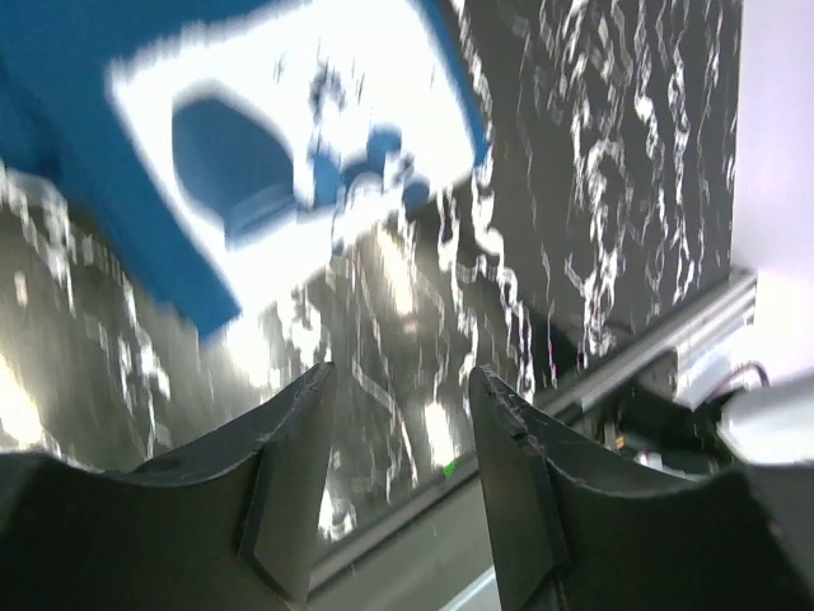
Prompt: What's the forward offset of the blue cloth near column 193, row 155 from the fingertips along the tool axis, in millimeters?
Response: 134 millimeters.

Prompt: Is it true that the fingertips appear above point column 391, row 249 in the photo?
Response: No.

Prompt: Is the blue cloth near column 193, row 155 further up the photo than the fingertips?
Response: Yes.

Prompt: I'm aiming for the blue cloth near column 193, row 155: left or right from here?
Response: Left.

